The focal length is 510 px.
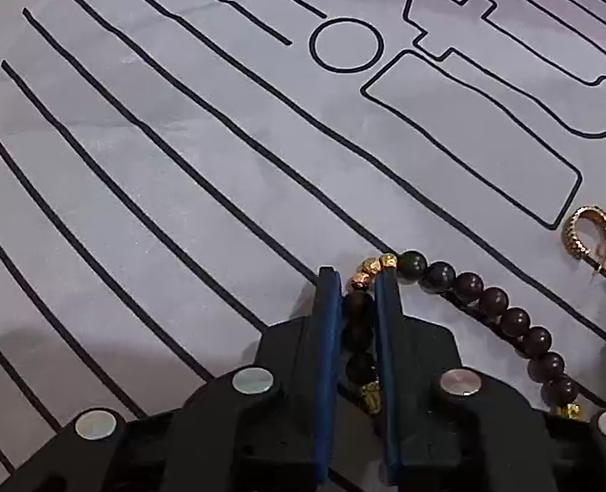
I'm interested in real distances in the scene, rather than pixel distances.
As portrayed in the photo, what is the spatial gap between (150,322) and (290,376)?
0.166 feet

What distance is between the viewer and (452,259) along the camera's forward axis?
13.6 cm

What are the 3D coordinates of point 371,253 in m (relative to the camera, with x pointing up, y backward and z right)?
(-0.002, -0.135, 0.018)

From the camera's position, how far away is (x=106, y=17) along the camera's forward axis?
0.524 feet

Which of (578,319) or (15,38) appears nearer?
(578,319)

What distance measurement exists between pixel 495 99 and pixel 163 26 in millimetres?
117

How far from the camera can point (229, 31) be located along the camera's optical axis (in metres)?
0.16

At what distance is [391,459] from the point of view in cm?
7.3

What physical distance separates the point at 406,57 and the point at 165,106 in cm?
8.2

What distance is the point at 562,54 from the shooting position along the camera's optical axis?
0.556 feet

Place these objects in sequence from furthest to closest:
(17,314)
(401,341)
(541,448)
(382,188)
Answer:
(382,188) → (17,314) → (401,341) → (541,448)

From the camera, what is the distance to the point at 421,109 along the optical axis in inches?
6.08

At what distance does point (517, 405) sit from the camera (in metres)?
0.07

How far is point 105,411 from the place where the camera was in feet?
0.26

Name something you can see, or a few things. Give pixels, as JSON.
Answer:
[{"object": "dark wooden bead bracelet", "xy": [490, 308]}]

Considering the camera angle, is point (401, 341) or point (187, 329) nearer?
point (401, 341)

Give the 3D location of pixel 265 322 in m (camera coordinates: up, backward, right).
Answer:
(-0.019, -0.127, -0.010)
